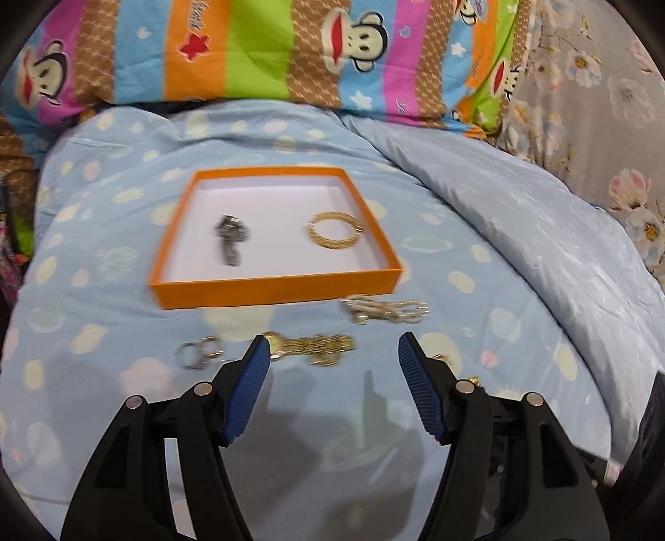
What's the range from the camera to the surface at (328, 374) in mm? 167 mm
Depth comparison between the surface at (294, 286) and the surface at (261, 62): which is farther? the surface at (261, 62)
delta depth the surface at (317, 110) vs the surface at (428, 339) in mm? 335 mm
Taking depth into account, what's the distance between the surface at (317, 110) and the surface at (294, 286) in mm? 523 mm
